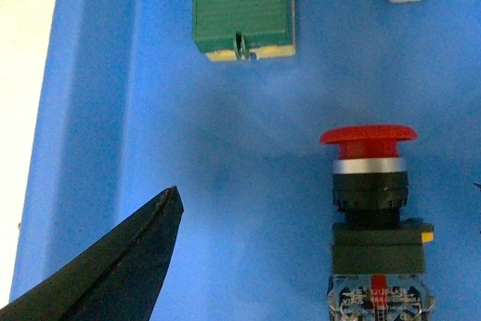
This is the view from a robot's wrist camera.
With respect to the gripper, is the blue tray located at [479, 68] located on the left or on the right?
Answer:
Right
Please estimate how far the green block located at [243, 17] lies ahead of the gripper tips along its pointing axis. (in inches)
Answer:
3.1in
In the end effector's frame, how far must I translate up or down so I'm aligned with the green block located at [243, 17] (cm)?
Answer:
Up 2.6cm
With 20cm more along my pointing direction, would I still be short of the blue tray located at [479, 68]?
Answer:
Nope
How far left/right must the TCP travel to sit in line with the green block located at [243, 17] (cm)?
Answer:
Left 2.9cm
